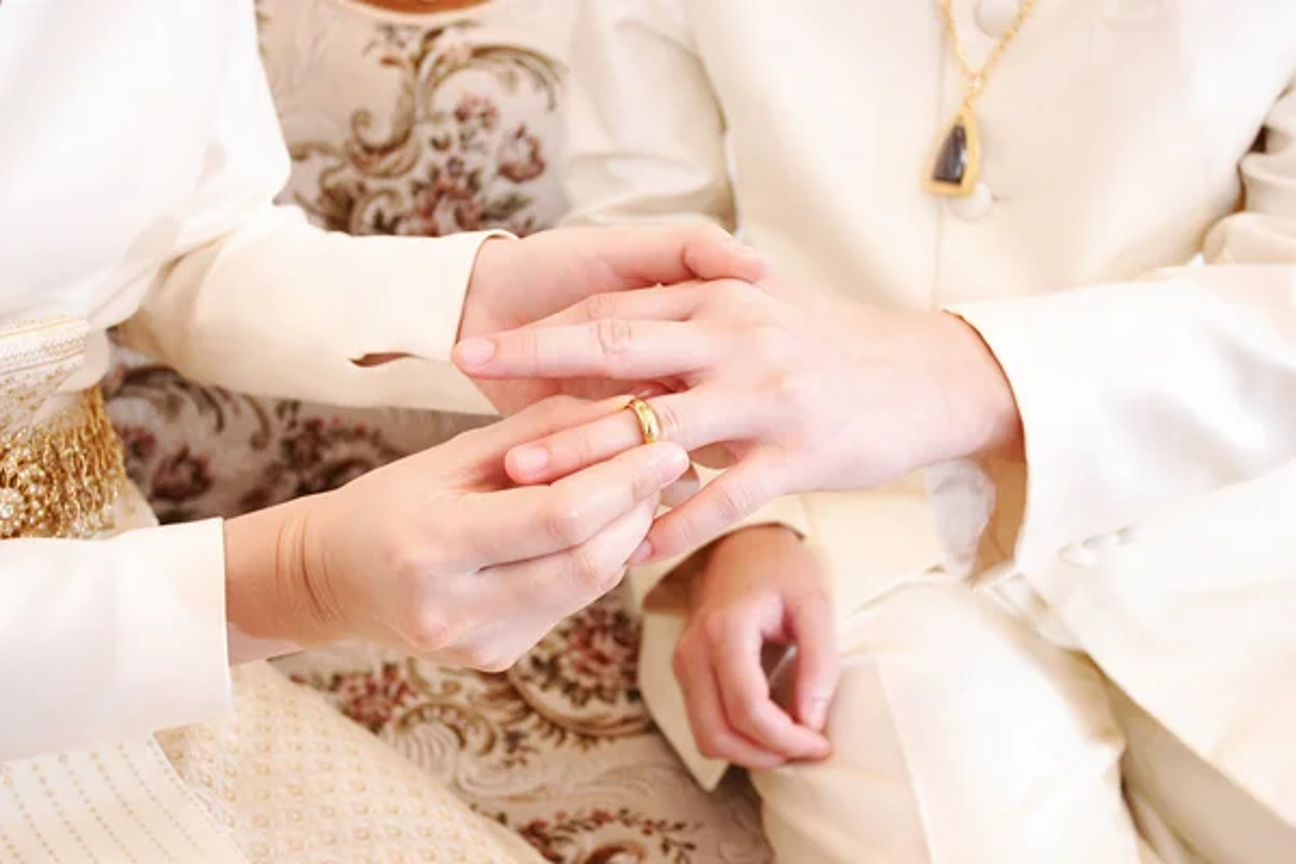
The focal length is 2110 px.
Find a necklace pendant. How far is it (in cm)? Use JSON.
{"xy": [957, 156], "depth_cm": 72.4}
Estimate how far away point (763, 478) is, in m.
0.620
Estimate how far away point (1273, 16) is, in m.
0.685
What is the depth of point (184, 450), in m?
0.865
